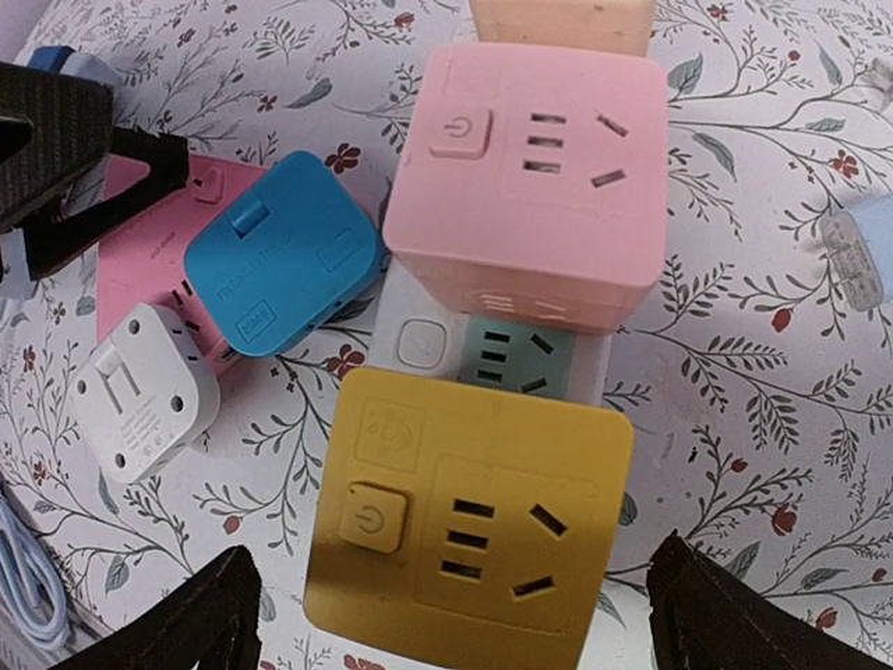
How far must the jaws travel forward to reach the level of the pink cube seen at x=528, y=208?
33 mm

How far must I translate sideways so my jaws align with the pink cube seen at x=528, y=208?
right by 15 mm

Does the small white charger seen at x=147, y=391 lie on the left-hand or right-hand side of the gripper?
left

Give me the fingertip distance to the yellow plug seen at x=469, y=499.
24 mm

